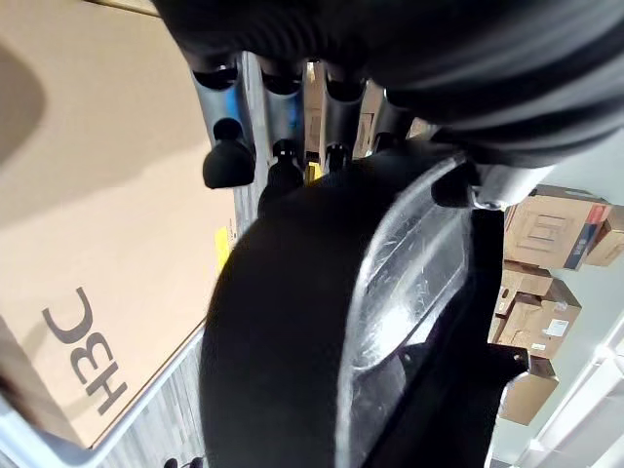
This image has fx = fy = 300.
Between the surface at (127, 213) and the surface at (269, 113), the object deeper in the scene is the surface at (127, 213).
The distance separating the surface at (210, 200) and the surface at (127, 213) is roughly 14.8 cm.
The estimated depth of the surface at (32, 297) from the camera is 25.4 cm.
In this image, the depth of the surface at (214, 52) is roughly 7.8 cm.
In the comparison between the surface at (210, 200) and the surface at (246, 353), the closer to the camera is the surface at (246, 353).
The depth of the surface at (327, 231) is 6.9 cm.
